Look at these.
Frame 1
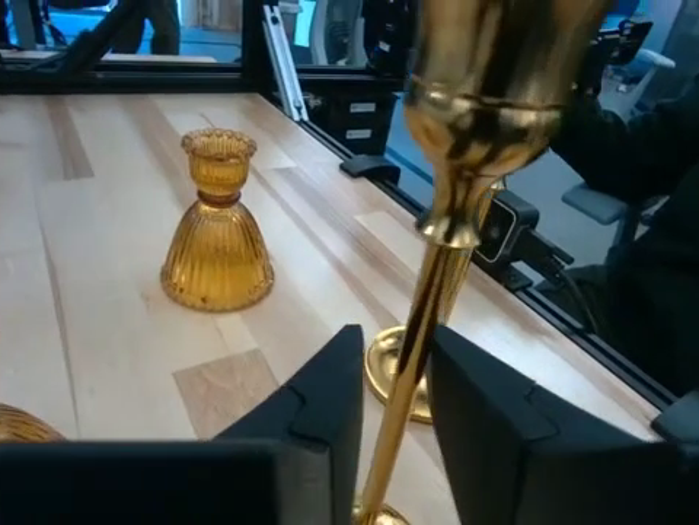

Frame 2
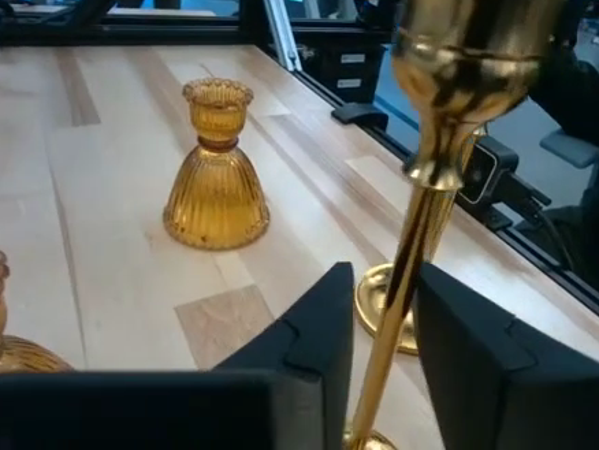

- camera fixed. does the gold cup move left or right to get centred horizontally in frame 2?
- left
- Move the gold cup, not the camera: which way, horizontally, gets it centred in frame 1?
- left
